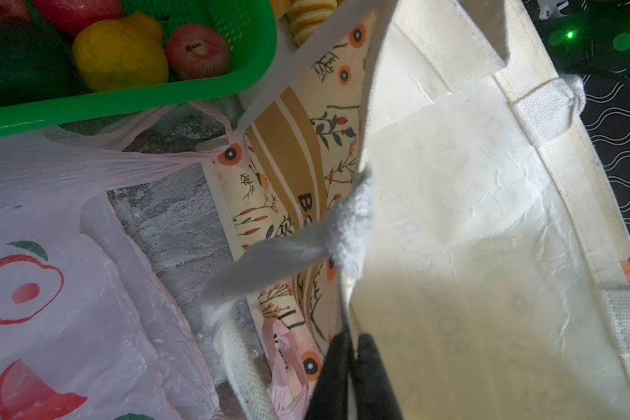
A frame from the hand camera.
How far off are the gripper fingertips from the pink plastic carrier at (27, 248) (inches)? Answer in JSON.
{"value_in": 12.3}

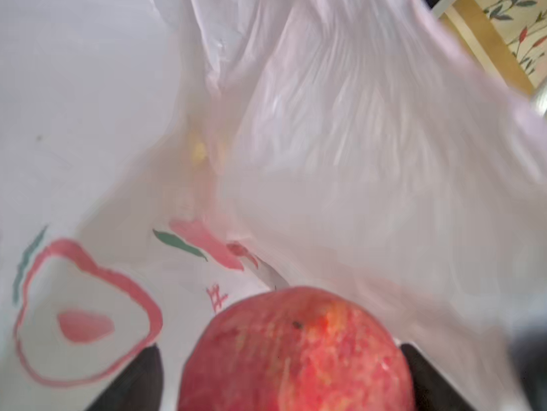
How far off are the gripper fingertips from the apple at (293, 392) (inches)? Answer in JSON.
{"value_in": 1.4}

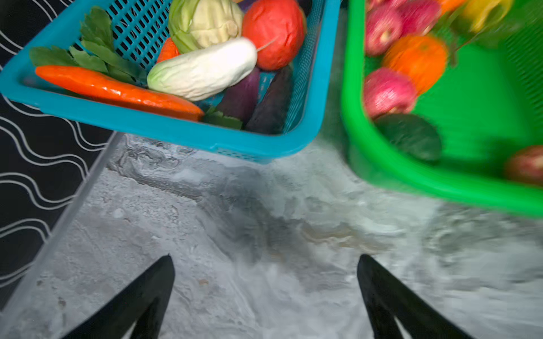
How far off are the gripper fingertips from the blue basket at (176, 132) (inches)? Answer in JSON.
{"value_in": 3.7}

